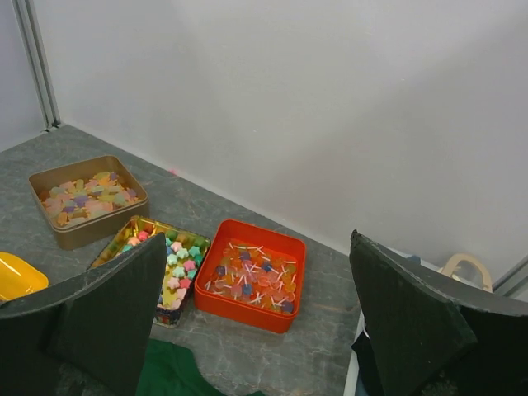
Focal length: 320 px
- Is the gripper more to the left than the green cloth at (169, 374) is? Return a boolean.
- False
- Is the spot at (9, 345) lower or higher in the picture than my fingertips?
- In the picture, the spot at (9, 345) appears lower than the fingertips.
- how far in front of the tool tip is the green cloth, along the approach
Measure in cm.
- 2.7 cm from the fingertips.
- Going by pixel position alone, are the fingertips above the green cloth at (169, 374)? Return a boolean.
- True.
